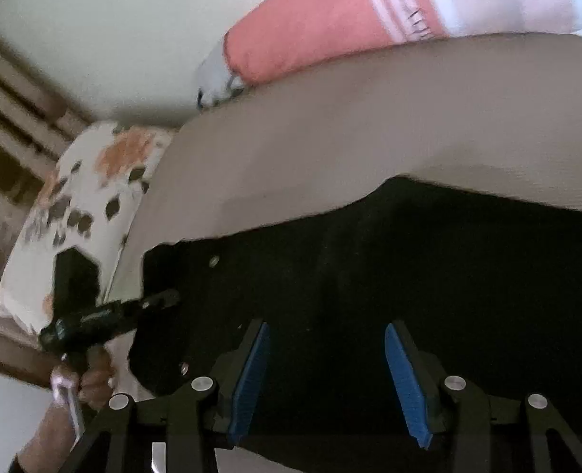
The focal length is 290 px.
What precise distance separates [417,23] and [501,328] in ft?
1.212

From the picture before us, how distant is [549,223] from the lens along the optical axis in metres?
0.146

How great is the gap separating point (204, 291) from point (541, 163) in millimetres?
336

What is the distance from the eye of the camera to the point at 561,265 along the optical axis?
13.2cm

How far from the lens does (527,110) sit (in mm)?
198

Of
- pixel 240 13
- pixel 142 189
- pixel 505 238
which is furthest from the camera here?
pixel 142 189

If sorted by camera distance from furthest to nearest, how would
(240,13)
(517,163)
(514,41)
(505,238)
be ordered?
(240,13), (514,41), (517,163), (505,238)

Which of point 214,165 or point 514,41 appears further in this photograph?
point 214,165

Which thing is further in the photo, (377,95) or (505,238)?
(377,95)

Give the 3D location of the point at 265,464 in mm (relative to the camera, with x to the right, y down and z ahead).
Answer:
(-28, 188, 191)

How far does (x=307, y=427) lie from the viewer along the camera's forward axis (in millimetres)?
181

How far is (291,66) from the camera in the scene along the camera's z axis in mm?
445

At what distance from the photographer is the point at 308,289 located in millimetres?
234

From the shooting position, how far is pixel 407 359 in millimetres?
86

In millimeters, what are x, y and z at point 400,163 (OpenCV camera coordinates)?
(101, -70, 258)

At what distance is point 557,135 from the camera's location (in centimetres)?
17.1

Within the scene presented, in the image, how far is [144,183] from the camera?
60.6 centimetres

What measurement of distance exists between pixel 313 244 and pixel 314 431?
0.149m

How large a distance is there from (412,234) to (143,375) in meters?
0.307

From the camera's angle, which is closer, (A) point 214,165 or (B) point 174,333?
(B) point 174,333

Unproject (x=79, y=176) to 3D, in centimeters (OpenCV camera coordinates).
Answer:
(-54.4, -15.6, 59.8)

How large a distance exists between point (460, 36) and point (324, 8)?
0.633 feet

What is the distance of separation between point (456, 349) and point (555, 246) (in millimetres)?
101
